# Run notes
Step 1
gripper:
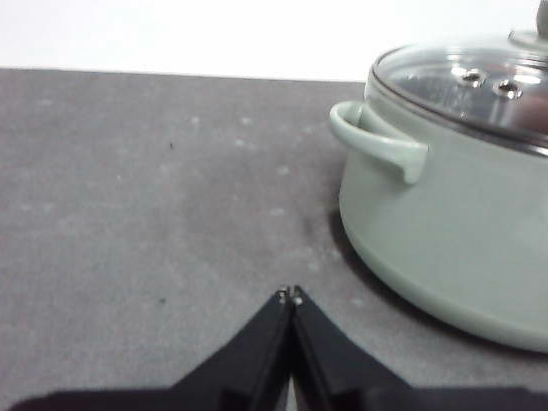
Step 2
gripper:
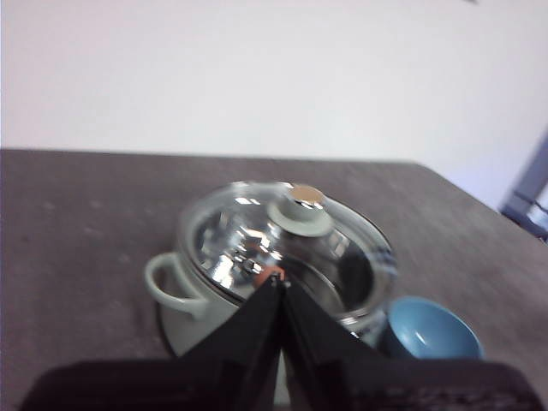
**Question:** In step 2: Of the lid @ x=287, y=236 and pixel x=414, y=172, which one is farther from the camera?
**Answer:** I'd go with pixel x=414, y=172.

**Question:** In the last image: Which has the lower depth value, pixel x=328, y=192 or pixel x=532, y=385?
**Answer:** Pixel x=532, y=385 is nearer the lens.

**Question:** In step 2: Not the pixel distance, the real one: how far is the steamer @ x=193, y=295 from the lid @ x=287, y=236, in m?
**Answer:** About 0.109 m, straight-line.

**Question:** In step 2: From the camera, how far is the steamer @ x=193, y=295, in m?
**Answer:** It's about 0.350 m away.

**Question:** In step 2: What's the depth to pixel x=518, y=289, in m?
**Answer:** It's roughly 0.722 m from the lens.

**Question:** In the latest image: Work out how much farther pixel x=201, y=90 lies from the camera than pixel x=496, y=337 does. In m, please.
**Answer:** By about 0.233 m.

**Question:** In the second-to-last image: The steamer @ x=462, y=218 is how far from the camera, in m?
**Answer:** The depth is 0.244 m.

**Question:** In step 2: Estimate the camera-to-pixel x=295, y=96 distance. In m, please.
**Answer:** It's 0.927 m away.

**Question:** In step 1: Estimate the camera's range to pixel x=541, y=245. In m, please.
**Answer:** Roughly 0.227 m from the viewpoint.

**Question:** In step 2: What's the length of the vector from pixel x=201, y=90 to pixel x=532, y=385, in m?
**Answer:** Close to 0.762 m.

